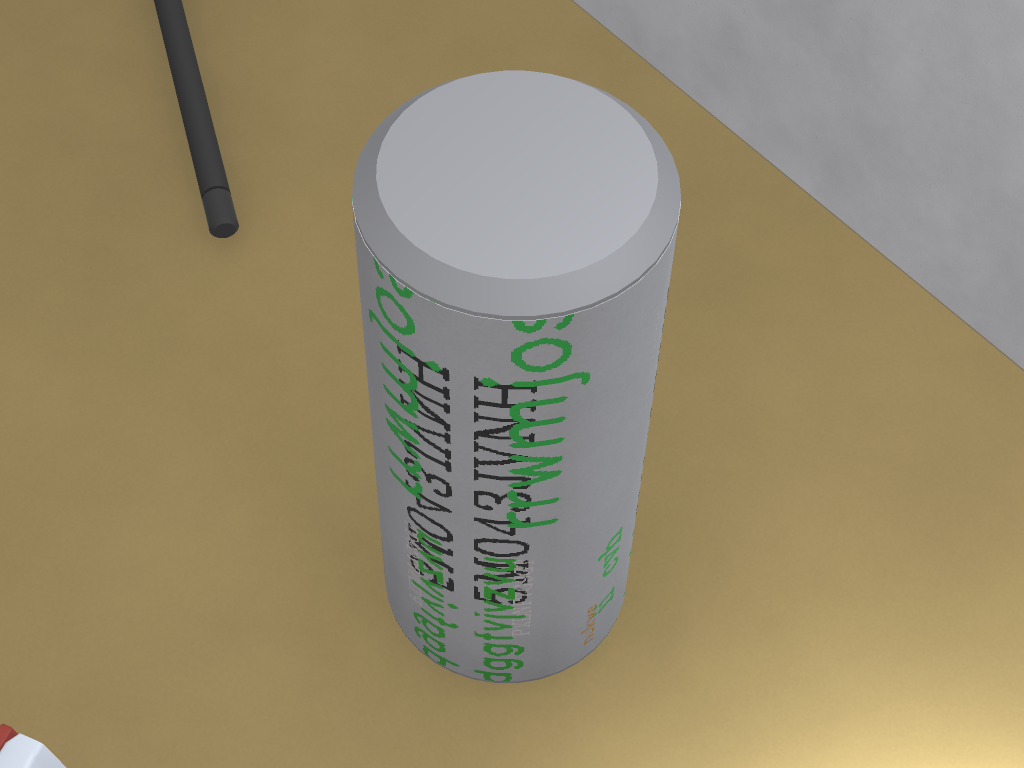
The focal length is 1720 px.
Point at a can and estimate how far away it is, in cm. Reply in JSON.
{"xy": [511, 360], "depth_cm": 27.2}
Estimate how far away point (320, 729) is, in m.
0.362
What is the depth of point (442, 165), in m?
0.275
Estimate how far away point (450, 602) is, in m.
0.341
